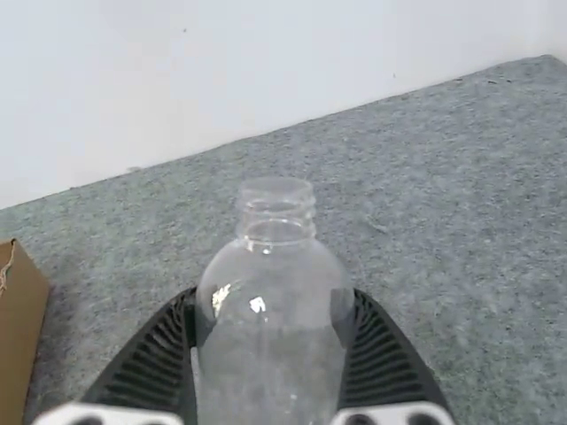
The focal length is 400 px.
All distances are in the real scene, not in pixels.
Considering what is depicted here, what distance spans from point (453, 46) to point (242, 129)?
0.26m

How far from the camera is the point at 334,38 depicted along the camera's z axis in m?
0.43

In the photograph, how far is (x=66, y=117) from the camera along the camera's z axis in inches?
16.86

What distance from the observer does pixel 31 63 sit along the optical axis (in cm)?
39.0

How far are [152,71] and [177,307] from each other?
0.36 metres

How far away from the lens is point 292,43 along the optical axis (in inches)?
16.71

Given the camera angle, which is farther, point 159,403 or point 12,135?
point 12,135

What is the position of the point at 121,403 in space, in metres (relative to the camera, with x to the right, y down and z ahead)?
(-0.034, 0.038, 0.080)

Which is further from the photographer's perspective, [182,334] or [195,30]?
[195,30]

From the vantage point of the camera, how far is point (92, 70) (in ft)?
1.33

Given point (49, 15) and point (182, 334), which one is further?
point (49, 15)

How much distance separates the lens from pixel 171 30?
15.53 inches

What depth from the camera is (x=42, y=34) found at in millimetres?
375

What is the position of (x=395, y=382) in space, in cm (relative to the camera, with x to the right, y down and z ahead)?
(2.3, 3.7, 8.7)

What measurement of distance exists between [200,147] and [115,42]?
0.13m

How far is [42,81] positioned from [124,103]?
79mm

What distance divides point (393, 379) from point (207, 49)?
39.8 centimetres

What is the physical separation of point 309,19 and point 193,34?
0.391ft

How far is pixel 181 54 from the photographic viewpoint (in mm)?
409

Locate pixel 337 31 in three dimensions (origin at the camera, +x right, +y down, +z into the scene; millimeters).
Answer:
(48, -194, 427)

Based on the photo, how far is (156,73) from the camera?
0.41 meters
